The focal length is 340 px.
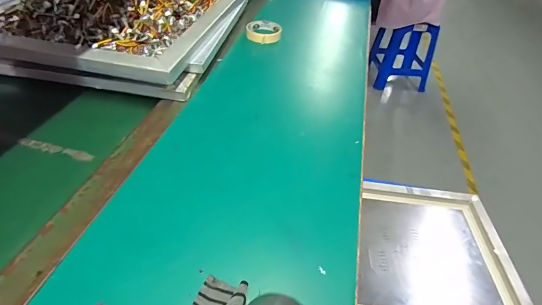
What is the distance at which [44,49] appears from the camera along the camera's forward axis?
22.84 inches

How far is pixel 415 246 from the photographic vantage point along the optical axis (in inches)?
33.70

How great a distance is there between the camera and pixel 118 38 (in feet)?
2.032

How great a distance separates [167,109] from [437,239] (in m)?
0.726

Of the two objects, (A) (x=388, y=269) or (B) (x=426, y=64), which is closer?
(A) (x=388, y=269)

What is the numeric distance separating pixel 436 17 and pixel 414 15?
4.64 inches

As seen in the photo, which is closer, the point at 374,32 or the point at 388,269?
the point at 388,269

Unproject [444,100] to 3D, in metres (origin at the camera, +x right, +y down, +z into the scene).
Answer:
(1.119, -0.338, 2.219)

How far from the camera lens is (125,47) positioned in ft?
1.989

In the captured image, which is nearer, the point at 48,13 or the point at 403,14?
the point at 48,13

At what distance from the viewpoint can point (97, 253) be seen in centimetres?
39.6

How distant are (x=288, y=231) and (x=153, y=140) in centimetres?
26.8

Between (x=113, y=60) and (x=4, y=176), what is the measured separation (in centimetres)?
23.2

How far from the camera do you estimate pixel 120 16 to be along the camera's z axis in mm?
642

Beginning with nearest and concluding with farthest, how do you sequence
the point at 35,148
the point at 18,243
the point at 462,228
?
1. the point at 18,243
2. the point at 35,148
3. the point at 462,228

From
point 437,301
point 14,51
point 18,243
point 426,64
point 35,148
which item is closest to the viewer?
point 18,243

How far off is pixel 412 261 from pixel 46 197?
76.6cm

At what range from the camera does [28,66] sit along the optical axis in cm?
61.2

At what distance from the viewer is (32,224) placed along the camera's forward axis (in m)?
0.409

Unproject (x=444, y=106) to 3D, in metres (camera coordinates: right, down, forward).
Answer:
(1.120, -0.294, 2.222)

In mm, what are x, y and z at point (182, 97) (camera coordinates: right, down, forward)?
(-155, -96, 603)

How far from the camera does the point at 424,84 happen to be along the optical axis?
7.592ft

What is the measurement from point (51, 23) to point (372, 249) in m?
0.824
